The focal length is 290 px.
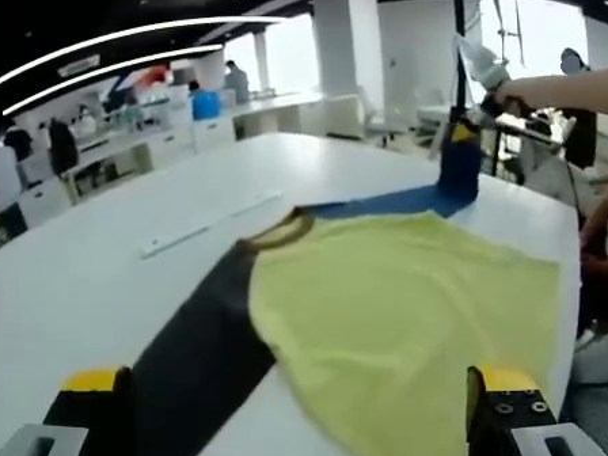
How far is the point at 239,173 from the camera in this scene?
752mm

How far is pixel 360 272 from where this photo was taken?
350 millimetres

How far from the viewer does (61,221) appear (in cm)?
63.7

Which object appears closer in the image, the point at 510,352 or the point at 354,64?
the point at 510,352

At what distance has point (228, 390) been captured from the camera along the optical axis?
221 millimetres

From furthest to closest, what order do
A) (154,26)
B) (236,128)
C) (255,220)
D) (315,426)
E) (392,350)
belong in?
(154,26), (236,128), (255,220), (392,350), (315,426)

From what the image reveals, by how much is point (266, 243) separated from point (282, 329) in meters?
0.171

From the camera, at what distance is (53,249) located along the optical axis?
496 mm

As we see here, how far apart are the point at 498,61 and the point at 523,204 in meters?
0.305

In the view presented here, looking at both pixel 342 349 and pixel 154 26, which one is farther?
pixel 154 26

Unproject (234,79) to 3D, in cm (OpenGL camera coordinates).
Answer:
(-97.4, 213.4, -363.8)

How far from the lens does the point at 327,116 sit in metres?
3.175

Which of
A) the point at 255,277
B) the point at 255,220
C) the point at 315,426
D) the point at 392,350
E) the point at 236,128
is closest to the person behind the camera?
the point at 315,426

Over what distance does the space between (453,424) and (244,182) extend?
0.632m

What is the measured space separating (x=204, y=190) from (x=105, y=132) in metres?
5.523

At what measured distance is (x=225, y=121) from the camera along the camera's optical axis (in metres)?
2.351

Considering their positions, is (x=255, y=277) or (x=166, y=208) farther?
(x=166, y=208)

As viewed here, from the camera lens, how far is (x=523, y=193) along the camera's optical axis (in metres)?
0.536

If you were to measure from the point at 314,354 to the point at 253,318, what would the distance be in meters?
0.082

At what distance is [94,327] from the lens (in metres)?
0.290

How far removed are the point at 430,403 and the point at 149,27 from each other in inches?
222.29

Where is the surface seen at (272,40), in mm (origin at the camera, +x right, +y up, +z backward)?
(-622, 3876, -4983)

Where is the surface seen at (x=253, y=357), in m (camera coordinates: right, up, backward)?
(-0.049, -0.124, -0.253)
